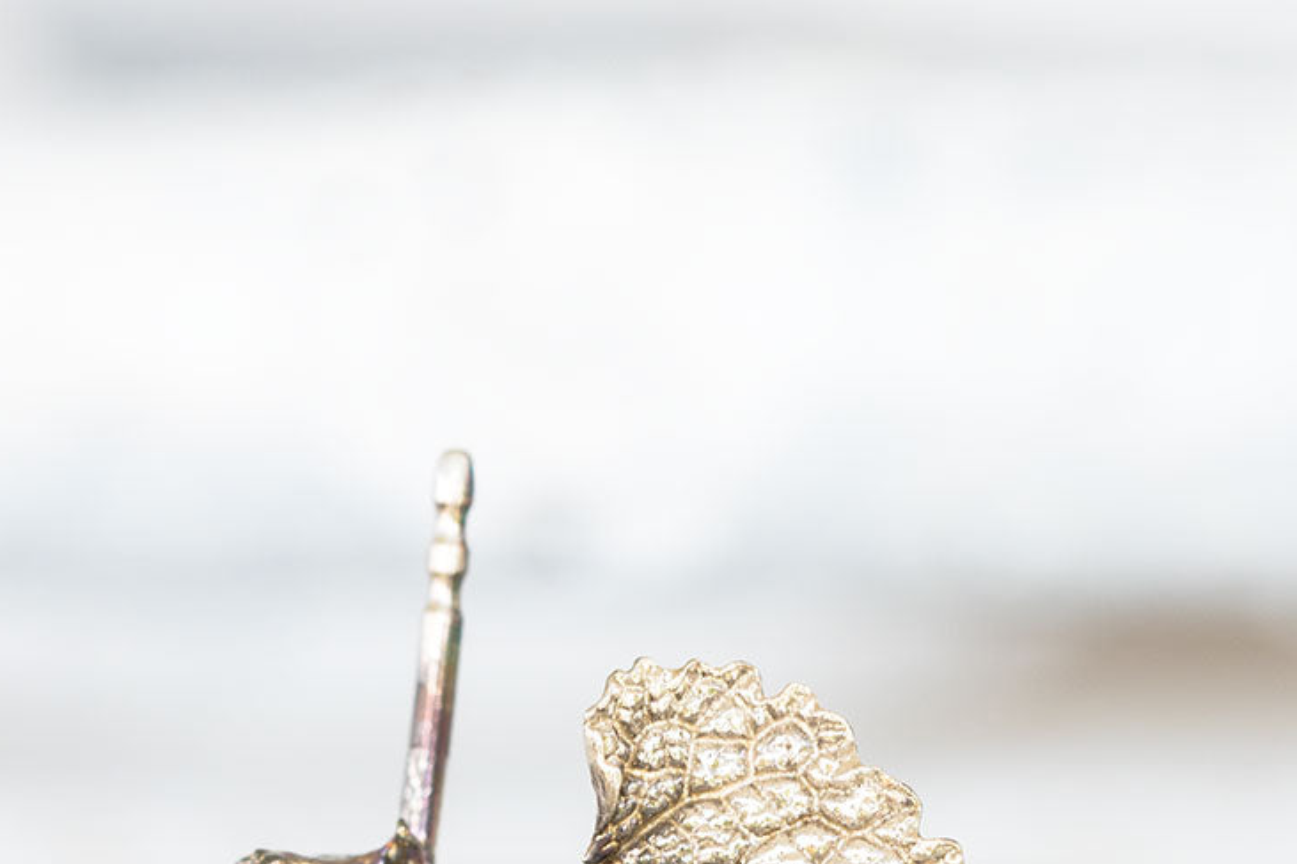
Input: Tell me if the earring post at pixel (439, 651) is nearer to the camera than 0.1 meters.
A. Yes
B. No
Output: A
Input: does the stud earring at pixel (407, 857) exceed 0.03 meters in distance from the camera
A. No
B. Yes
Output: B
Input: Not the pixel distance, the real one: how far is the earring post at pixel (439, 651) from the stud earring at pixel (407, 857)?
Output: 0.006 meters
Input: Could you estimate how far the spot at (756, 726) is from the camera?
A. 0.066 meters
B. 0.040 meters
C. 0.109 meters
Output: A
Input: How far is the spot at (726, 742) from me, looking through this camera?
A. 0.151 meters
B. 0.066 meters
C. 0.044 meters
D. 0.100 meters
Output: B
